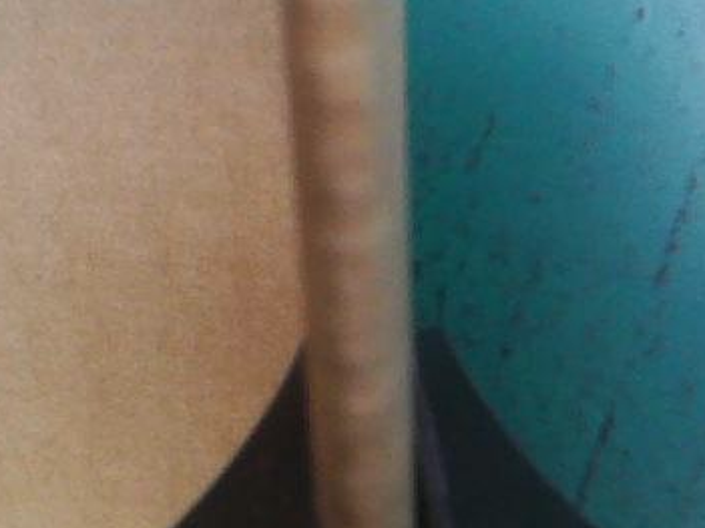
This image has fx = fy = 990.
Of the two, the spot at pixel 430,382 and the spot at pixel 185,187, which is closest to the camera? Reply in plain English. -> Should be the spot at pixel 430,382.
Say whether the spot at pixel 79,33 sits closer to the lens than the spot at pixel 424,65 does. Write 1 for yes and 0 for no. -> 1
Give me the depth of the spot at pixel 145,221. Use millimetres. Reply in plain English. -> Depth: 173 millimetres.
